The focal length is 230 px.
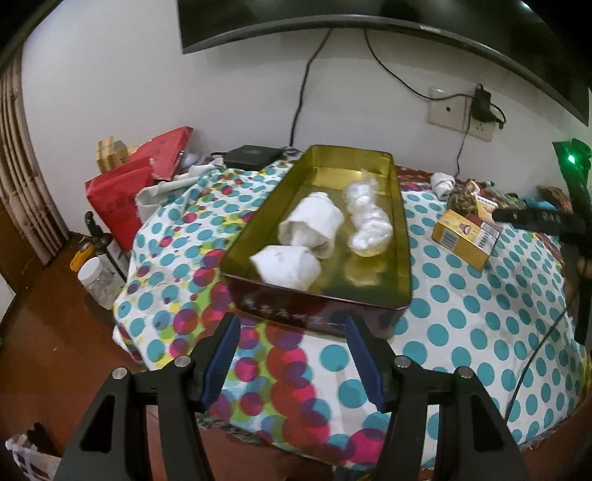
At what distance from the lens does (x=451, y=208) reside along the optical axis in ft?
0.913

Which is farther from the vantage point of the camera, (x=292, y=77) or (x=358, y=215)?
(x=292, y=77)

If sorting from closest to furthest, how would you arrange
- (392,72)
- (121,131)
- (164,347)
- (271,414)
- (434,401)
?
1. (434,401)
2. (271,414)
3. (164,347)
4. (392,72)
5. (121,131)

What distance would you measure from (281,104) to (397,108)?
0.837 feet

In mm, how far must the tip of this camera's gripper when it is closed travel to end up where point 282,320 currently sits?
66

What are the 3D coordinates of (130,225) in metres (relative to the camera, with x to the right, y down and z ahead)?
(-0.332, -0.063, 0.377)

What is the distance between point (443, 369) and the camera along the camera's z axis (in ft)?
0.483

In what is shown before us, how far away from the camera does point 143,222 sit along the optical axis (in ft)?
1.237

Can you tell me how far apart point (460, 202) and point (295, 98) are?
0.389 m

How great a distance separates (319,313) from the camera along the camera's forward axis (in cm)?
16.6

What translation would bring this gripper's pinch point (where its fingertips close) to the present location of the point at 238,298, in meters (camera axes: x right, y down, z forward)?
(-0.047, 0.002, 0.061)

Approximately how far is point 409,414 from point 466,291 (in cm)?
22.3

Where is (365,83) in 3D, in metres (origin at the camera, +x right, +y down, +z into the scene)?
(0.148, -0.350, 0.345)

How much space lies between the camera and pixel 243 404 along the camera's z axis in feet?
0.479

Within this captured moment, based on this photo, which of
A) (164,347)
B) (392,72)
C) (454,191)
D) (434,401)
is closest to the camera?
(434,401)

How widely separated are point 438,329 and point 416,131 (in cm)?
41.3

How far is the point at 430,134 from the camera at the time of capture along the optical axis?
37.2cm

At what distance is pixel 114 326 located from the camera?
361mm

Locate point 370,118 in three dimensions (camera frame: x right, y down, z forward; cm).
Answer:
(16.6, -29.0, 39.9)

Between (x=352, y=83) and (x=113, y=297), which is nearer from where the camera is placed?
(x=352, y=83)

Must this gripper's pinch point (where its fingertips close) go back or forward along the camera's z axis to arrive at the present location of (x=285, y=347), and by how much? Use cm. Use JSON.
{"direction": "forward", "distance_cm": 5.1}

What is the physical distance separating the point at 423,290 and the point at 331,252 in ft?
0.357

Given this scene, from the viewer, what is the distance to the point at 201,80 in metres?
0.413

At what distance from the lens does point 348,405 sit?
0.141 m

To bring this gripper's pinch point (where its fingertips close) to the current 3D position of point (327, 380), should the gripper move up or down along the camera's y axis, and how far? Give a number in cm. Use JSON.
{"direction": "down", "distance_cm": 6.3}

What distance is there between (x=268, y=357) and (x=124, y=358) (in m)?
1.006

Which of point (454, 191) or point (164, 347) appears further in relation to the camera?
point (454, 191)
